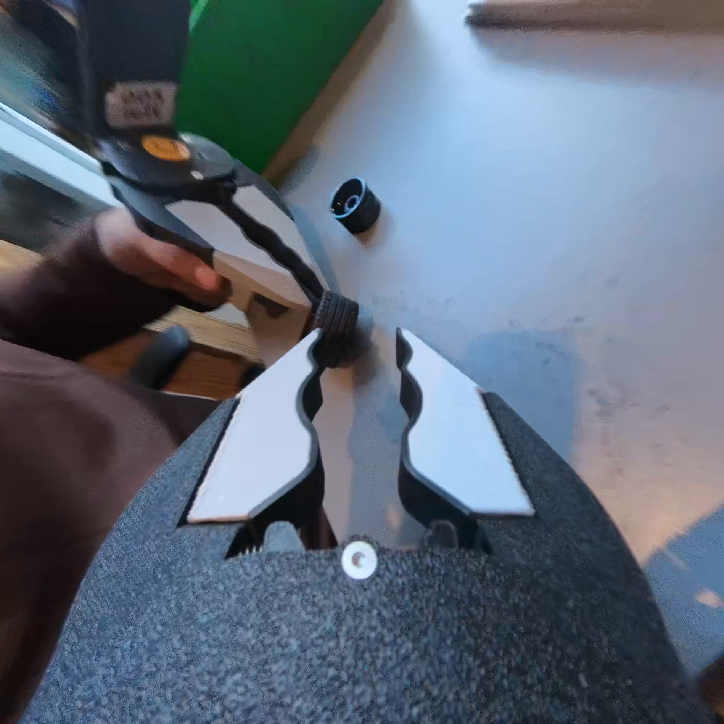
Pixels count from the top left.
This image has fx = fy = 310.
Question: Give me the depth of the spot at (322,260). Answer in a sentence.
Answer: I'd estimate 24.0 cm.

Question: Range to the spot at (221,18)? Tell me briefly.
Answer: Maybe 23.0 cm.

Question: I'd like to know which is nearer the camera: the spot at (374,410) or the spot at (272,105). Answer in a sentence.
Answer: The spot at (374,410) is closer to the camera.

Question: delta depth the spot at (41,240) vs the spot at (376,389)? Tell me briefly.
Answer: About 293.6 cm.

